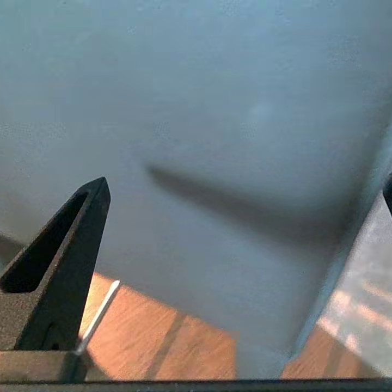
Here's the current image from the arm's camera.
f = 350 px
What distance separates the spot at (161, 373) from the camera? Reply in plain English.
The depth of the spot at (161, 373) is 28 inches.
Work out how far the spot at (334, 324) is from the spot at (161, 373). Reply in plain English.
From the spot at (334, 324) to the spot at (161, 373) it is 15 inches.
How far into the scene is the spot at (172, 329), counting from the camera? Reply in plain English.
The range from the camera to the spot at (172, 329) is 30 inches.
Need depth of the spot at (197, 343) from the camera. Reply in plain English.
From the viewpoint of this photo, the spot at (197, 343) is 29 inches away.
